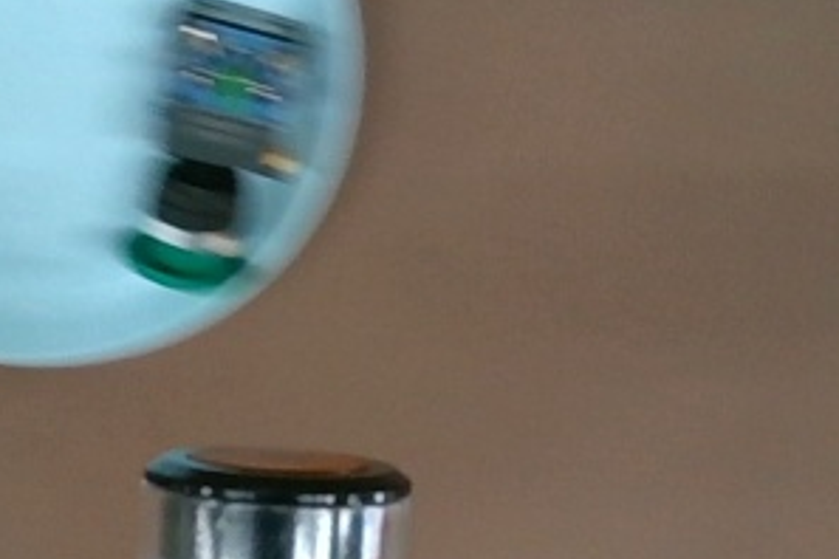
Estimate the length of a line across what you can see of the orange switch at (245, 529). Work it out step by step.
Actual size ≈ 3.1 cm
Opposite edges: (155, 528), (401, 533)
Apparent size = √((401 - 155)² + (533 - 528)²) = 246 px
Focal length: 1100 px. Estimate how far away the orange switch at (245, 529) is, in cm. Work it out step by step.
Distance from the camera = focal length × actual size / apparent size = 1100 × 3.1 / 246 = 13.9 cm
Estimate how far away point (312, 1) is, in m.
0.299
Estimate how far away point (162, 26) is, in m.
0.307
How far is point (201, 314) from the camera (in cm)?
33.1
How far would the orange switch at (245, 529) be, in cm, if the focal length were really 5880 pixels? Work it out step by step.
Distance from the camera = focal length × actual size / apparent size = 5880 × 3.1 / 246 = 74.1 cm
